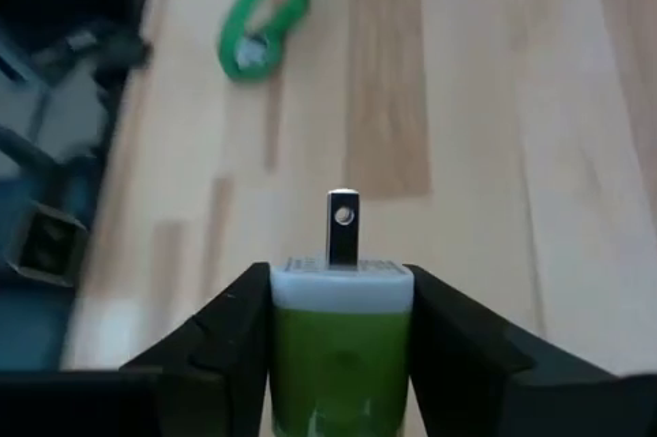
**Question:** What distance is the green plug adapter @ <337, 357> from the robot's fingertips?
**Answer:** Approx. 0.03 meters

